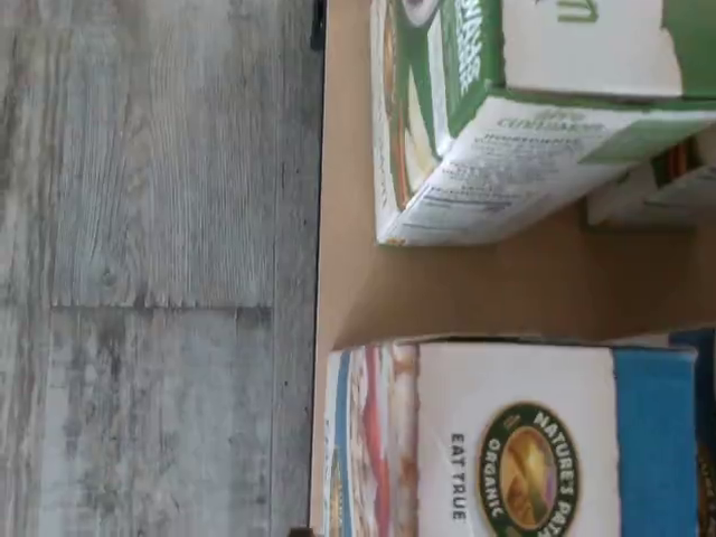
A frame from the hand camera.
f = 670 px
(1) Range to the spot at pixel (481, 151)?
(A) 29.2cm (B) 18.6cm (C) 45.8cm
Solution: (B) 18.6cm
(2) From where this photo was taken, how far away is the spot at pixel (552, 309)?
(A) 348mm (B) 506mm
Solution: (A) 348mm
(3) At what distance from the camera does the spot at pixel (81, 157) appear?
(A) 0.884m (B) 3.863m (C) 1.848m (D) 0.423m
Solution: (D) 0.423m
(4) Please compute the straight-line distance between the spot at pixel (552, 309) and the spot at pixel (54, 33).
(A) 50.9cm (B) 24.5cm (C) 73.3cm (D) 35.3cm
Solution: (D) 35.3cm
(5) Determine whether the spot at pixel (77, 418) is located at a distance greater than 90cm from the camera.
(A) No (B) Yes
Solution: (A) No
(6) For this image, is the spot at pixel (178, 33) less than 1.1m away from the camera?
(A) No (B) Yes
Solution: (B) Yes
